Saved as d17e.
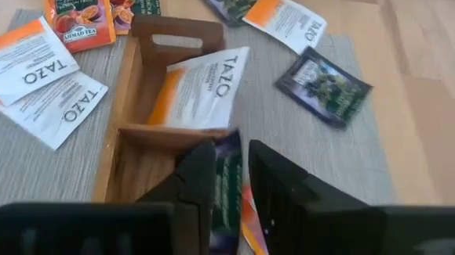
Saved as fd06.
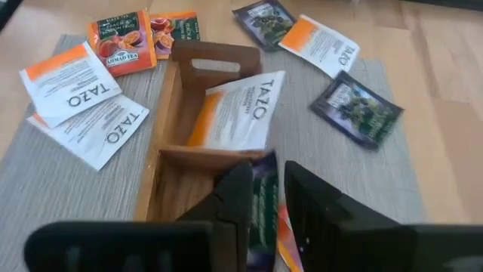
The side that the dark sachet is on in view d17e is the right.
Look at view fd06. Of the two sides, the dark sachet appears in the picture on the right.
